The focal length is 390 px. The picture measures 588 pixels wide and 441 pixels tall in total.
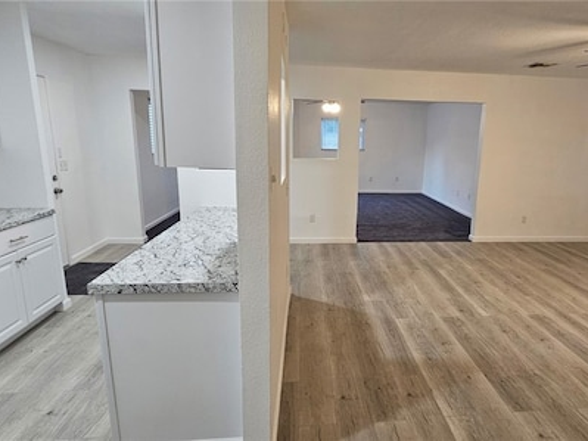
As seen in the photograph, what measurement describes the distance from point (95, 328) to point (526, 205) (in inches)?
210

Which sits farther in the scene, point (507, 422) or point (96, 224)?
point (96, 224)

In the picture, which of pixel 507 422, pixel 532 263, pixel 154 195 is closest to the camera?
pixel 507 422

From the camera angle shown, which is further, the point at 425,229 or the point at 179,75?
the point at 425,229

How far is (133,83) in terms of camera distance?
16.0 ft

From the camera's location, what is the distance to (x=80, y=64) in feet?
15.5

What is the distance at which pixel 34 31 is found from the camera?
386cm

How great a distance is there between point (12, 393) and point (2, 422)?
26 centimetres

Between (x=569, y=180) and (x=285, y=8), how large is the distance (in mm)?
4844

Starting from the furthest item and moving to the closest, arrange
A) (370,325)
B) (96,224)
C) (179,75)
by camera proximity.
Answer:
(96,224) > (370,325) > (179,75)

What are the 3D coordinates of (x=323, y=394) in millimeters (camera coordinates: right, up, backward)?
(183, -1002, -2214)

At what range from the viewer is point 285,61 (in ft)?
8.29

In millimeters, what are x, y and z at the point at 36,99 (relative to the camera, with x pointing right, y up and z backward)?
(-1823, 871, -3057)

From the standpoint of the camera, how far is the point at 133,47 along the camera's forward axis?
4285mm

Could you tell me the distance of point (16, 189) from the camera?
10.4 feet

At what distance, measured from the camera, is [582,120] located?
4861mm

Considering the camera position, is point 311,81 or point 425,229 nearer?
point 311,81

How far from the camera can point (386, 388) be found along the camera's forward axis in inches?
87.7

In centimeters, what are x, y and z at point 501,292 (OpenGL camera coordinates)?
(202, -70, -348)

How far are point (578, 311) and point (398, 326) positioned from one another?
1.64 meters

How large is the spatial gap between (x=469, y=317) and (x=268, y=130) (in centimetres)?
250

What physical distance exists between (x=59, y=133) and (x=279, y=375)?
379 cm

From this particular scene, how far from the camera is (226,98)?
1.47 m
